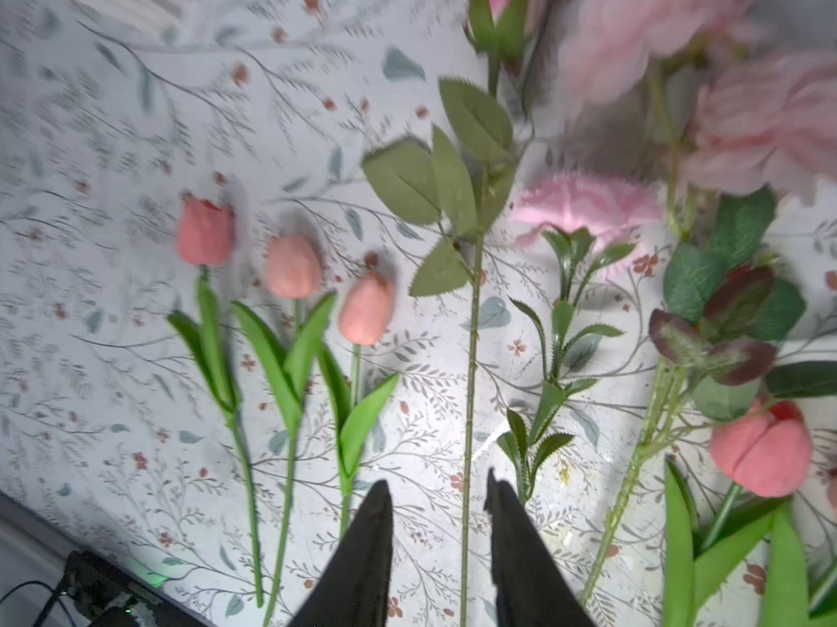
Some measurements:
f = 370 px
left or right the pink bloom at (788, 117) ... Right
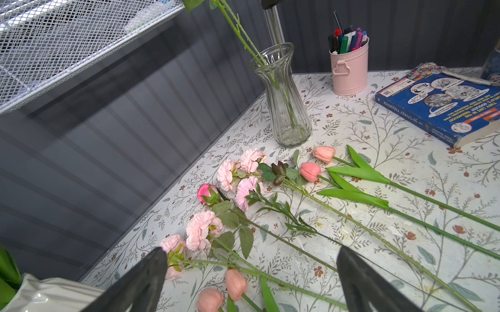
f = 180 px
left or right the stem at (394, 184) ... Right
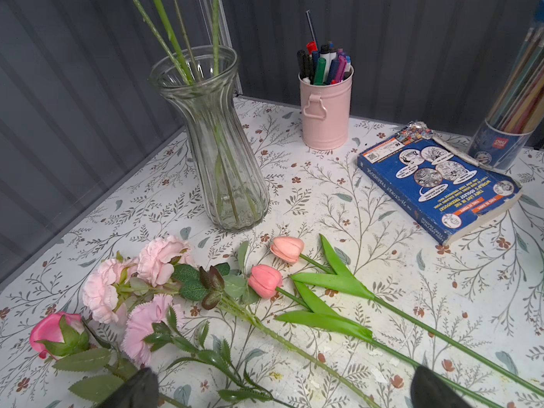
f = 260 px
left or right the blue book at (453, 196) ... Right
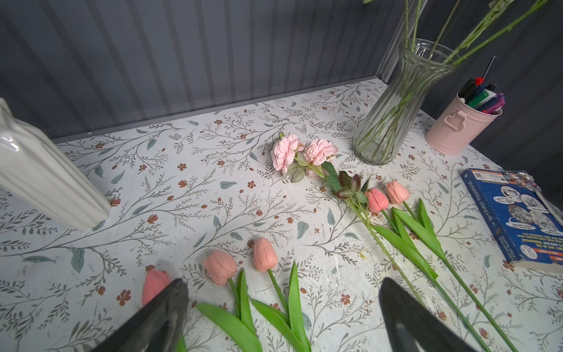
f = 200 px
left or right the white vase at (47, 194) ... Left
